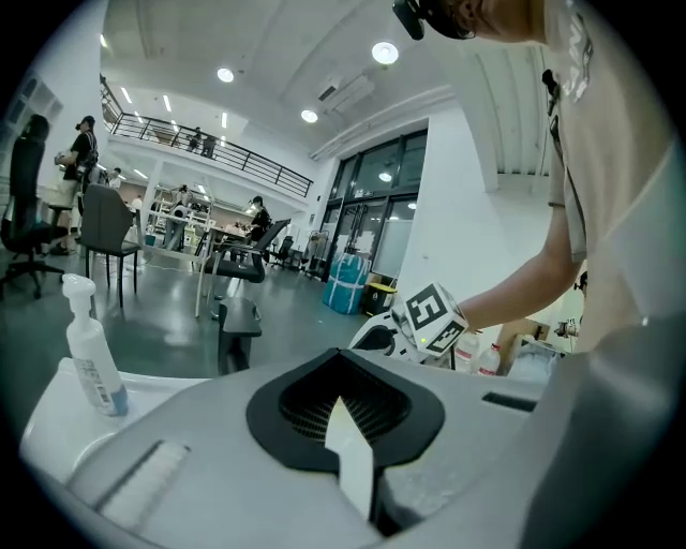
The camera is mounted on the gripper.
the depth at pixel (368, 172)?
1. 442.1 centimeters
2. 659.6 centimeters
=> 1
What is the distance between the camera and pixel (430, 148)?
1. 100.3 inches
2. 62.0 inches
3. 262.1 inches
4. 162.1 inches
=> 1
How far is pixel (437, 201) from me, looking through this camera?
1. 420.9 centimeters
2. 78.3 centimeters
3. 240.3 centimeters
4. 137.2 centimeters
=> 3
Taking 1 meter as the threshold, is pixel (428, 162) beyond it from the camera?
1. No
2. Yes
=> 2
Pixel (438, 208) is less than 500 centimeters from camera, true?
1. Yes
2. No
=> 1
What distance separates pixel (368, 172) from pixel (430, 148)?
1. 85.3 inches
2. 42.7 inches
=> 1
